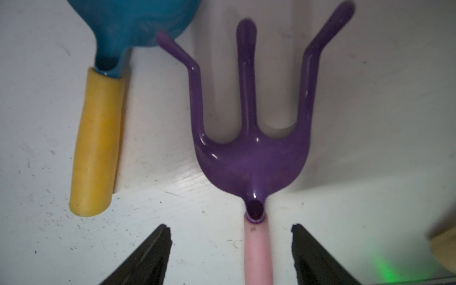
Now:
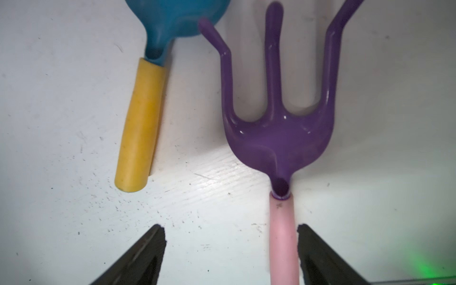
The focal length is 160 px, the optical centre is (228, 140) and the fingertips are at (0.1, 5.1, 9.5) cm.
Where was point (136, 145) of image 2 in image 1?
[92, 167]
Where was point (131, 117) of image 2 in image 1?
[83, 136]
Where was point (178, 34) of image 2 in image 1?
[136, 43]
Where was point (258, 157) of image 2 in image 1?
[232, 181]
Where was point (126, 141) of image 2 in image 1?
[79, 164]
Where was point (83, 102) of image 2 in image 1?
[24, 111]
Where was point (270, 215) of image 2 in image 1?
[245, 235]
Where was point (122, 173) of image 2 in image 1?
[77, 197]
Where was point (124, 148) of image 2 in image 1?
[77, 171]
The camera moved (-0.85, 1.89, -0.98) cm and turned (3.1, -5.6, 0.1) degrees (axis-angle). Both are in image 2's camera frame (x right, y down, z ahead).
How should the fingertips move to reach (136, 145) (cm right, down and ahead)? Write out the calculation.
Same point in image 1: (92, 167)
Lens distortion: small
Without the rotation = (92, 167) rotated by (-3.1, 5.6, -0.1) degrees = (116, 174)
Shift in y = 174 − 145 = 29 px
Pixels from centre = 174 − 140 = 34 px
Depth = (focal length × move down − pixels from centre × move ahead) / shift = (160 × 1.89 − 34 × (-0.98)) / 29 = (302.4 − (-33.32)) / 29 = 335.72 / 29 = 11.6 cm
Right of the camera = (x − centre x) × depth / focal length = (136 − 228) × 11.6 / 160 = -6.7 cm
Down from the camera = (y − centre y) × depth / focal length = (145 − 140) × 11.6 / 160 = 0.4 cm
From the fingertips = (right, down, depth) − fingertips = (-6.7, 0.4, 11.6) − (0.1, 5.1, 9.5) = (-6.8, -4.7, 2.1) cm
Would the fingertips close on that exact spot? no
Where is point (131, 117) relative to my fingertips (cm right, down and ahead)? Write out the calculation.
Same point in image 1: (83, 136)
Lens distortion: small
Without the rotation = (83, 136) rotated by (-3.1, 5.6, -0.1) degrees = (109, 145)
Shift in y = 145 − 117 = 28 px
Pixels from centre = 145 − 140 = 5 px
Depth = (focal length × move down − pixels from centre × move ahead) / shift = (160 × 1.89 − 5 × (-0.98)) / 28 = (302.4 − (-4.9)) / 28 = 307.3 / 28 = 11.0 cm
Right of the camera = (x − centre x) × depth / focal length = (131 − 228) × 11.0 / 160 = -6.7 cm
Down from the camera = (y − centre y) × depth / focal length = (117 − 140) × 11.0 / 160 = -1.6 cm
From the fingertips = (right, down, depth) − fingertips = (-6.7, -1.6, 11.0) − (0.1, 5.1, 9.5) = (-6.8, -6.7, 1.5) cm
Would the fingertips close on that exact spot? no
